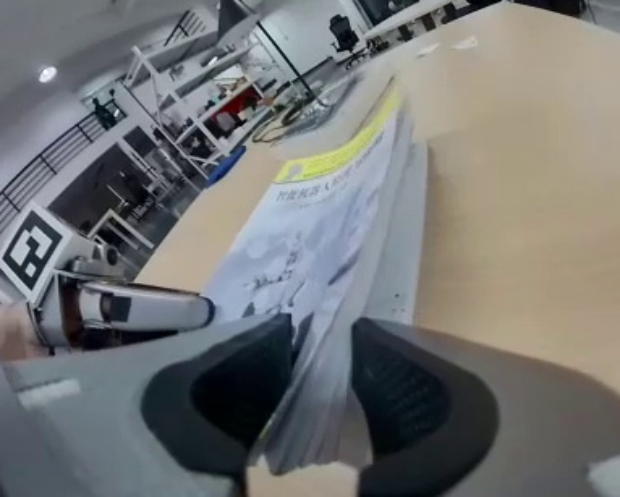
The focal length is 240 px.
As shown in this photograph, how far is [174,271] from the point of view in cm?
44.0

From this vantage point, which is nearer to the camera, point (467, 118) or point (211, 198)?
point (467, 118)

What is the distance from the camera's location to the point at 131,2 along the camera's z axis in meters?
1.511

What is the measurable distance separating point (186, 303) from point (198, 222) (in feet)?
1.334

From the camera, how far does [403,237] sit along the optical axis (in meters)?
0.167

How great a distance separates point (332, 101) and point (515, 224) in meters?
0.340

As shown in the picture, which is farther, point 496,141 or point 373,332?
point 496,141

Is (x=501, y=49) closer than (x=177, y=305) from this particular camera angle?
No

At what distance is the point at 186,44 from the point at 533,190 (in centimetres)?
322.2

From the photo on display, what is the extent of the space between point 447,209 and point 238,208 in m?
0.354

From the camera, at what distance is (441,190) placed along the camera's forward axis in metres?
0.176

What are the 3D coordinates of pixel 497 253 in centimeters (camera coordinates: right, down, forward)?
(10.8, 0.7, 12.3)

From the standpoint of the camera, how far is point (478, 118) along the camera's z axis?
7.46 inches

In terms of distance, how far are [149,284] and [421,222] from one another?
0.538m

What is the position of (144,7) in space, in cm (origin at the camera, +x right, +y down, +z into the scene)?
(-216.1, -287.3, 182.8)

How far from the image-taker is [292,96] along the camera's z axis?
3.378 m

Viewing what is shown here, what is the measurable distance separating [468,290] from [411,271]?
37 mm

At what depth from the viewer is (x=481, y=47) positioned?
26.1 centimetres

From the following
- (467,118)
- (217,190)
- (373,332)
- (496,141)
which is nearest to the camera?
(373,332)

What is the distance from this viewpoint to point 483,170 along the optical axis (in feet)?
0.519

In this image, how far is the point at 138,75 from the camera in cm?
181.5

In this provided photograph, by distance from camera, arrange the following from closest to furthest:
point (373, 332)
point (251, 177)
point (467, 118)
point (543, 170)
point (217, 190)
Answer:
point (373, 332) → point (543, 170) → point (467, 118) → point (251, 177) → point (217, 190)

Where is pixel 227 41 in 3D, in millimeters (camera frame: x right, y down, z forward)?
(-222, -519, 476)
